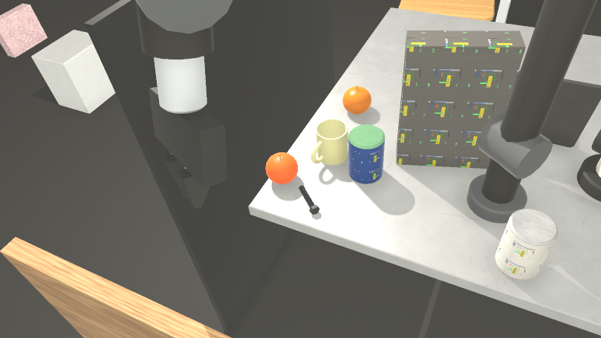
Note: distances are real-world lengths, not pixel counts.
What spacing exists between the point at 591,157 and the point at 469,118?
27.9cm

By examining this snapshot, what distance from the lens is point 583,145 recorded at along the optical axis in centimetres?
98.3

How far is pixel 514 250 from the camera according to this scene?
729 mm

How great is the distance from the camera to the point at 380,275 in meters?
1.667

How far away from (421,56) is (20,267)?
67.2 centimetres

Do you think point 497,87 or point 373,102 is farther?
point 373,102

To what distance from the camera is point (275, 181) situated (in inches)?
37.53

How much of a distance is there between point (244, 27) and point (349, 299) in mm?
1003

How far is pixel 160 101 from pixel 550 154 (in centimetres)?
87.5

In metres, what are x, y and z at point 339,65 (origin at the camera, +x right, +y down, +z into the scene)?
(0.236, -0.618, 2.683)

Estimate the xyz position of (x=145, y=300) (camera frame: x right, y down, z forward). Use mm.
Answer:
(-143, 122, 420)

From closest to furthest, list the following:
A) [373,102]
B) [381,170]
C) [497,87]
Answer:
[497,87]
[381,170]
[373,102]

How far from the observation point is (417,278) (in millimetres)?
1645

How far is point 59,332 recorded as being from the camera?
162.3 cm

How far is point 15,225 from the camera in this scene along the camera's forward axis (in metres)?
2.002

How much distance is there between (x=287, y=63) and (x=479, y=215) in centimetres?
80.4

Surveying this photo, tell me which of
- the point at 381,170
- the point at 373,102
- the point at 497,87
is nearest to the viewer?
the point at 497,87

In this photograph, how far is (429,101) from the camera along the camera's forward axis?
859 millimetres

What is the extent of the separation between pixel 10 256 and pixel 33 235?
1.716 metres

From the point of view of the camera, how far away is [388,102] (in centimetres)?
115.1

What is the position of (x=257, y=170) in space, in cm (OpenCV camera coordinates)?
(-13.7, 0.5, 143.5)

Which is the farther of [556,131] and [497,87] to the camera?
[556,131]
